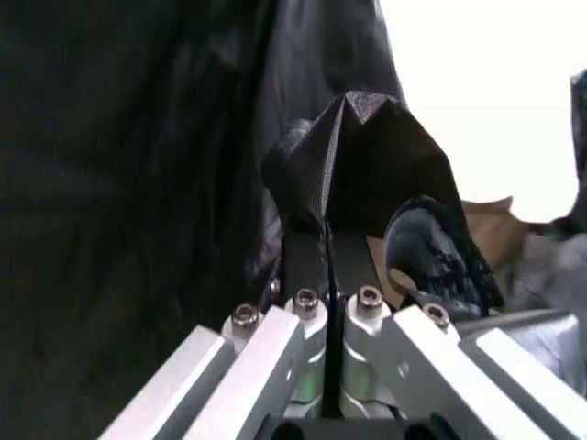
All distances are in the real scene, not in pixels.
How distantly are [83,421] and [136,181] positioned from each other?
112mm

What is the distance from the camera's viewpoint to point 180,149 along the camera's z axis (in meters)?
0.174

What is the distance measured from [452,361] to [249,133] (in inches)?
6.28

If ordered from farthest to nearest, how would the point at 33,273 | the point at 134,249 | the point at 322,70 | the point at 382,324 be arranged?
the point at 322,70 > the point at 134,249 > the point at 33,273 > the point at 382,324

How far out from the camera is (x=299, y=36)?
20.4cm

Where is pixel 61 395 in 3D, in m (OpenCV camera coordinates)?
(-0.126, 0.071, 0.162)

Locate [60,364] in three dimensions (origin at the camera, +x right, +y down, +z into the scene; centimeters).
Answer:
(-12.2, 5.6, 15.7)

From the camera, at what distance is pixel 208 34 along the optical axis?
16.2 centimetres

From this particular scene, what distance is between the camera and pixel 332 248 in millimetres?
114

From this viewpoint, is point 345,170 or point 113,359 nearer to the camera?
point 345,170

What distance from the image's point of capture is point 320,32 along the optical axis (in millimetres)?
212

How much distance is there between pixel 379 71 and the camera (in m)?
0.236

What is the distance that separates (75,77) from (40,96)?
0.045ft

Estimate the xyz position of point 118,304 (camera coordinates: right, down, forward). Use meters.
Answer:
(-0.101, 0.035, 0.173)

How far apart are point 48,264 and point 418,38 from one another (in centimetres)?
40.4

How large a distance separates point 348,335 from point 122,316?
147mm

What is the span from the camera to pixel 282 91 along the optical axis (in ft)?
0.667

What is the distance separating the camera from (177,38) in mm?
150

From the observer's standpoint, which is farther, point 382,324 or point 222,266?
point 222,266

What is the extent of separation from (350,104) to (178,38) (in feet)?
0.304

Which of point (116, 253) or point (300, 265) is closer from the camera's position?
point (300, 265)

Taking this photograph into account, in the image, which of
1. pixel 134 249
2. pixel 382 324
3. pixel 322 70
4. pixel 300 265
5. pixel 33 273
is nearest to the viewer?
pixel 382 324

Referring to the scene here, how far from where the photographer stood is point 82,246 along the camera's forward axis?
148 mm
